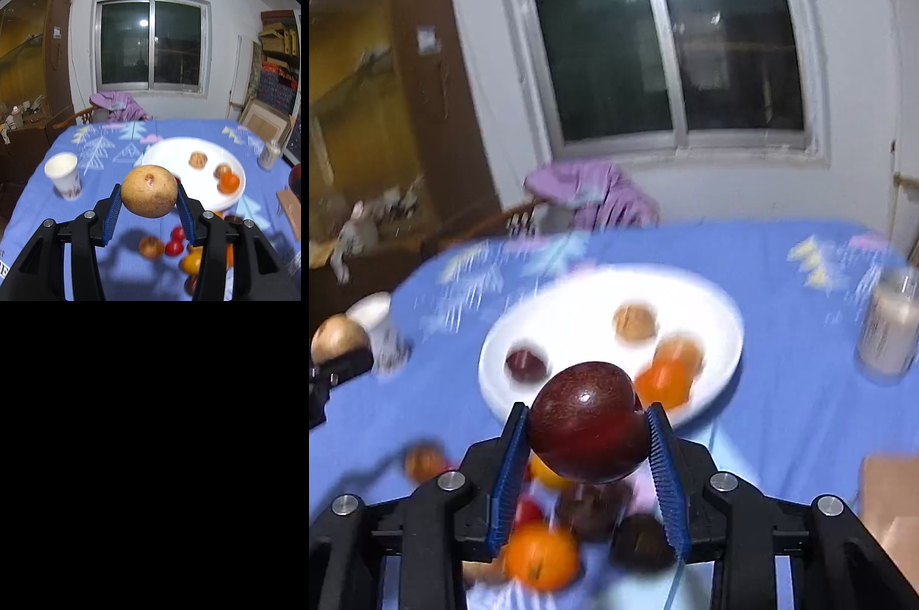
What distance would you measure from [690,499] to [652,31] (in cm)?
154.4

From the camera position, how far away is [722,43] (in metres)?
1.100

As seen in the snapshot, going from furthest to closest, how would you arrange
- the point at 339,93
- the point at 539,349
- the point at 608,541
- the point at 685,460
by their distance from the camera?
1. the point at 339,93
2. the point at 539,349
3. the point at 608,541
4. the point at 685,460

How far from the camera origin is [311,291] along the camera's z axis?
131.4cm

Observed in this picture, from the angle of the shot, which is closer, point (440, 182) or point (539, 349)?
point (539, 349)

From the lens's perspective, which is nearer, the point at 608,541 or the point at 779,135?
the point at 608,541

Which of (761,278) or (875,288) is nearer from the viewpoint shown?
(875,288)

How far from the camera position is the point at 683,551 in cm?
6.2

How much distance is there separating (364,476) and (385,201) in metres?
1.597

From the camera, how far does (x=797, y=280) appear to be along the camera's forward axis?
0.437 metres

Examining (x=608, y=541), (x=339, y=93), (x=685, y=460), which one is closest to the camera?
(x=685, y=460)

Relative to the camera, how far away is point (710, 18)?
3.444 feet

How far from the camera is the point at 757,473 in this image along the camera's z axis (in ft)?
0.773

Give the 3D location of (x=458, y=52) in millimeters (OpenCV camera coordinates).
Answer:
(-603, -1026, 1120)

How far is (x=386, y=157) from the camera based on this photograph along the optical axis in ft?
4.041

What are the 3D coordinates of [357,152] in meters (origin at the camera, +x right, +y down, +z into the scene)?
(-1.108, -0.690, 1.217)

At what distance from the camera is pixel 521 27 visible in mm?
1153

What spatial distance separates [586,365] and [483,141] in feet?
5.085

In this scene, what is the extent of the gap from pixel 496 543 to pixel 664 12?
1552 millimetres

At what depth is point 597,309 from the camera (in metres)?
0.433

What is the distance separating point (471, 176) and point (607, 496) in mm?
1401

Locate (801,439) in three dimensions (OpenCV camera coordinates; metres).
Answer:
(0.152, 0.105, 0.251)

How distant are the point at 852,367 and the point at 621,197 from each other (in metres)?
0.900
